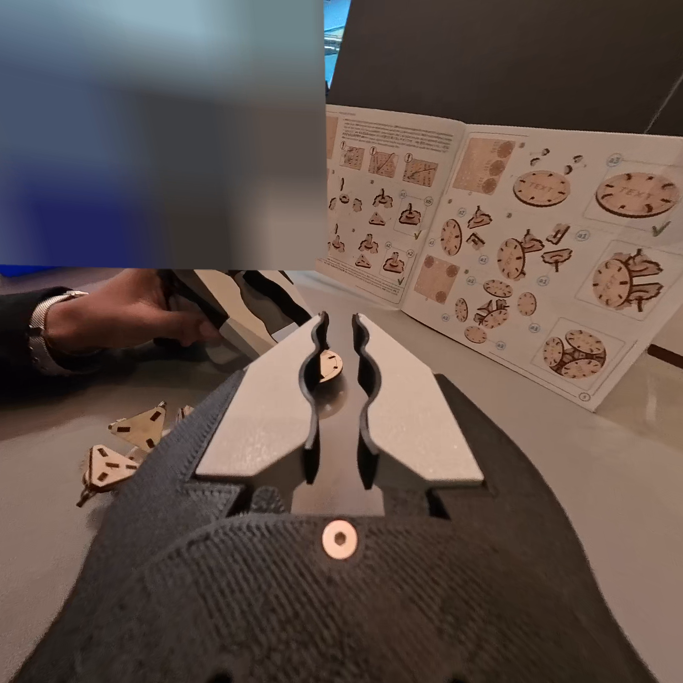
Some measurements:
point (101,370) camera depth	249 mm
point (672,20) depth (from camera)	172 mm
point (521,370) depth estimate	238 mm
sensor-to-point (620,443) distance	192 mm
